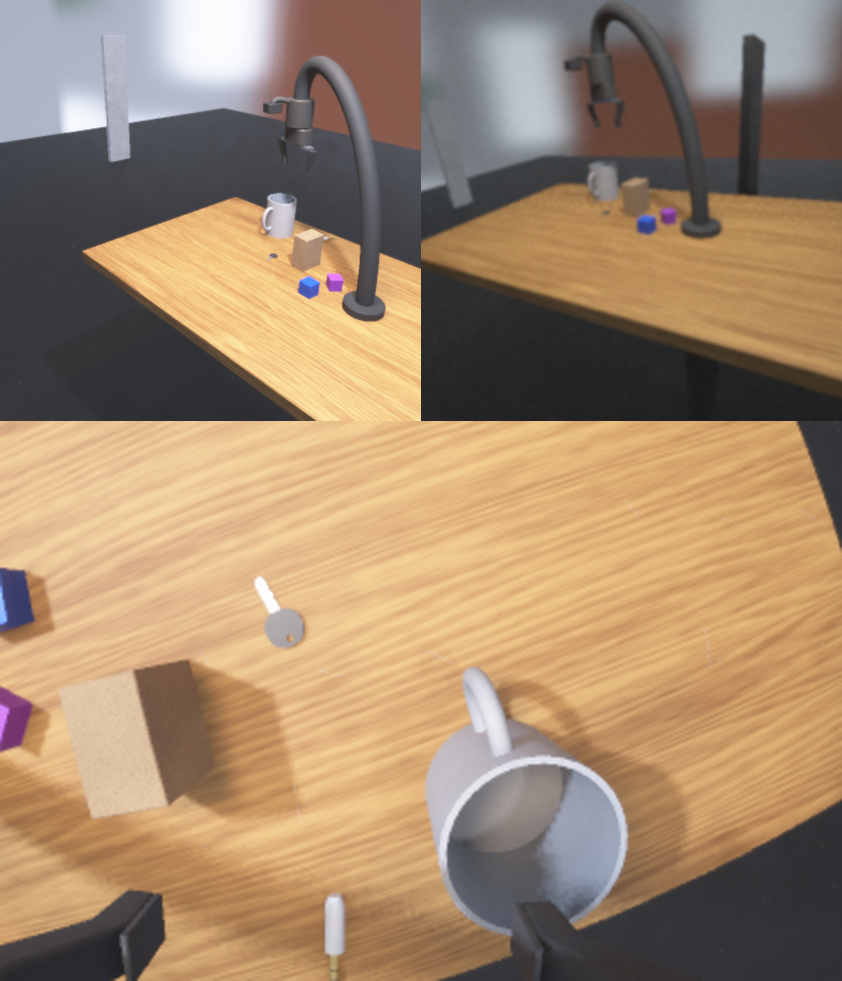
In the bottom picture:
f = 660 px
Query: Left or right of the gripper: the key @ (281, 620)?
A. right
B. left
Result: B
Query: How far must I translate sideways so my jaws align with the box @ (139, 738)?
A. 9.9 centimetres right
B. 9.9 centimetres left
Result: B
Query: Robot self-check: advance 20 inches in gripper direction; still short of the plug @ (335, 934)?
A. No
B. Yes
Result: A
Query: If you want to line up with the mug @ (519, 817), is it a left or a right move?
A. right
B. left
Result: A
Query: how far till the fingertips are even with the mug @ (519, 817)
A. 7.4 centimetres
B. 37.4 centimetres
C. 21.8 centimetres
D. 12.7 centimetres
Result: C
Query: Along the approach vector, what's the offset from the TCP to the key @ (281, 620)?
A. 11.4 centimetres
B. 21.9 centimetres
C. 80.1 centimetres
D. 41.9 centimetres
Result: B
